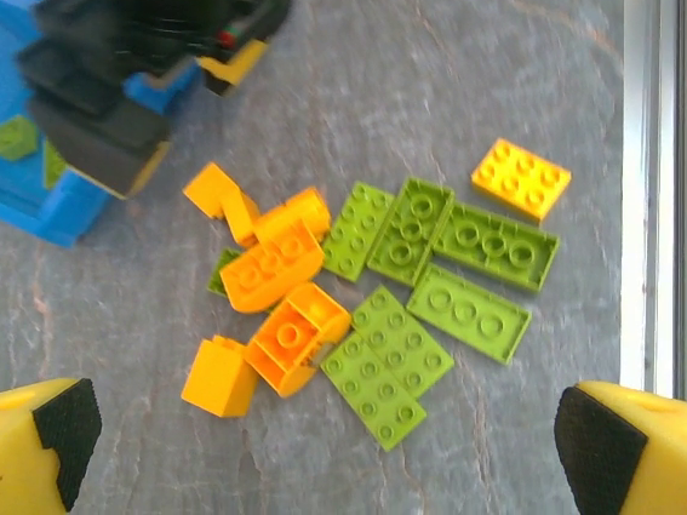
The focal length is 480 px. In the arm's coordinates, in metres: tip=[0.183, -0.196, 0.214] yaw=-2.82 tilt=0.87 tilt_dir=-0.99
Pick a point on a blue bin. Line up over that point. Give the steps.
Blue bin: pixel (1, 200)
Where the gripper would land: (436, 410)
Error right in the image ≈ -0.298 m
Error up in the image ≈ 0.149 m
Image right, in the arm's axes = (cos(yaw), sin(yaw)) = (cos(-2.82), sin(-2.82)) = (-0.949, -0.316)
Image up, in the arm's axes = (-sin(yaw), cos(yaw)) = (0.316, -0.949)
Move = error right * image right + error up * image up = -0.298 * (-0.949, -0.316) + 0.149 * (0.316, -0.949) = (0.330, -0.047) m
New position = tip + move = (0.183, -0.196) + (0.330, -0.047) = (0.513, -0.243) m
Length of the move = sqrt(0.330^2 + (-0.047)^2) = 0.333 m
Already lined up (within 0.02 m)? 0.333 >= 0.02, so no
